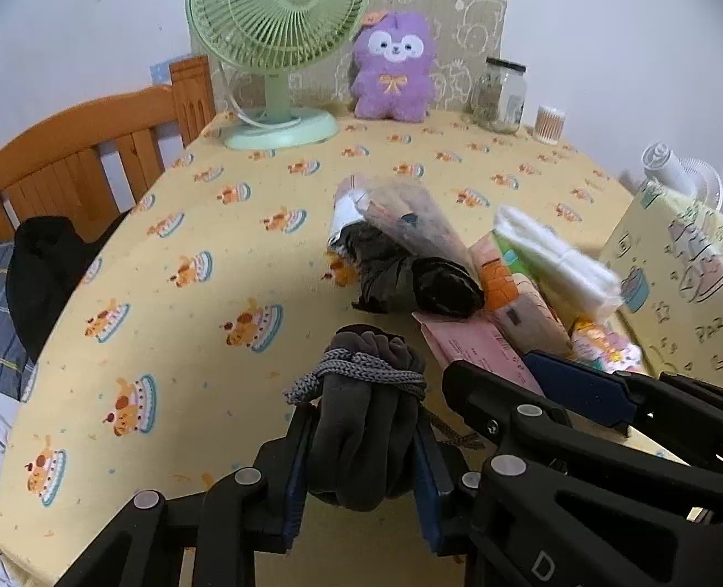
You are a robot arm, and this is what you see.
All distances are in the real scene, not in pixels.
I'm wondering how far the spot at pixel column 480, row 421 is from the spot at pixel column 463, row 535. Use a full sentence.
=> The estimated distance from the spot at pixel column 480, row 421 to the spot at pixel column 463, row 535 is 1.5 inches.
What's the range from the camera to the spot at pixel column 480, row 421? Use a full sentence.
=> The image puts the spot at pixel column 480, row 421 at a depth of 3.5 inches.
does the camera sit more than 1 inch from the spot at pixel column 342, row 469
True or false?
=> True
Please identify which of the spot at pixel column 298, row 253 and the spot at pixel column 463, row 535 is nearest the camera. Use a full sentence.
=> Between the spot at pixel column 298, row 253 and the spot at pixel column 463, row 535, the lens is nearest to the spot at pixel column 463, row 535.
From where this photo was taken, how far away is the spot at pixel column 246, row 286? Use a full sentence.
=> The estimated depth of the spot at pixel column 246, row 286 from the camera is 8.7 inches.
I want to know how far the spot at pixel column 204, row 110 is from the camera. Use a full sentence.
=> The z-distance from the camera to the spot at pixel column 204, row 110 is 21.0 inches.
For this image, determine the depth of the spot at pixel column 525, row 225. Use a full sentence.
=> The depth at the spot at pixel column 525, row 225 is 6.7 inches.
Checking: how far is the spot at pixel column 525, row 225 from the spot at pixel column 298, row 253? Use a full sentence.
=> The distance of the spot at pixel column 525, row 225 from the spot at pixel column 298, row 253 is about 6.2 inches.
